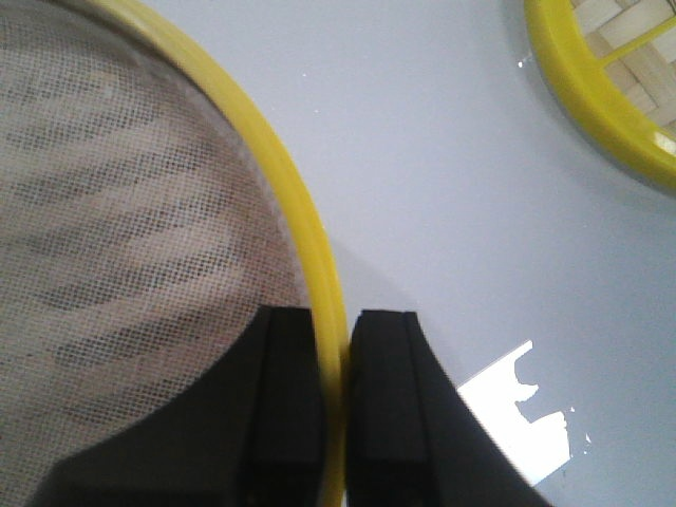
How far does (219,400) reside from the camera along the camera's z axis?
79mm

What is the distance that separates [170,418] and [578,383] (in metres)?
0.22

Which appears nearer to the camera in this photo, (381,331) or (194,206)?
(381,331)

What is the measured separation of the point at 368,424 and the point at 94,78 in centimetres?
12.5

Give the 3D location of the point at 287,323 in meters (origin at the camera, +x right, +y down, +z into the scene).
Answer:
(-0.011, 0.019, 0.107)

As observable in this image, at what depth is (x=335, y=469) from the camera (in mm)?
97

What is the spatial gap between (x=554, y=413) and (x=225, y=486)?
0.22 meters

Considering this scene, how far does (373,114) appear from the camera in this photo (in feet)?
0.86

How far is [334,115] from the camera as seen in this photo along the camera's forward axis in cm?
25.9

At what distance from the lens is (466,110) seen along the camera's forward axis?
266mm

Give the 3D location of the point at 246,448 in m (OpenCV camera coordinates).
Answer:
(-0.012, 0.029, 0.070)

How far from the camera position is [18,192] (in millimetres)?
152

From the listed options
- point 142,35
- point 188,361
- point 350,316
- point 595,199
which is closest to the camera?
point 142,35

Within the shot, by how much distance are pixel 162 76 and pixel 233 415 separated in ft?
0.34

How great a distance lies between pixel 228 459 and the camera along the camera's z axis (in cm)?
6.6

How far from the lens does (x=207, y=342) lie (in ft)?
0.49

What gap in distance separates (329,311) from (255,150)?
1.50 inches

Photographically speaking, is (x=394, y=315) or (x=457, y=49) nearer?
(x=394, y=315)

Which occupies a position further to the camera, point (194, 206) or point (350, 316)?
point (350, 316)

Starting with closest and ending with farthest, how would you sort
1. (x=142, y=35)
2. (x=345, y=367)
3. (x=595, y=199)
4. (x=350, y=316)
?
(x=345, y=367), (x=142, y=35), (x=350, y=316), (x=595, y=199)

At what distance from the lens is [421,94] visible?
26.6 centimetres

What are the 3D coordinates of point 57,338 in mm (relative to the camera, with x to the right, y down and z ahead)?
(-80, 31, 148)

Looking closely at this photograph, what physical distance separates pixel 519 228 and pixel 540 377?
7.1 centimetres
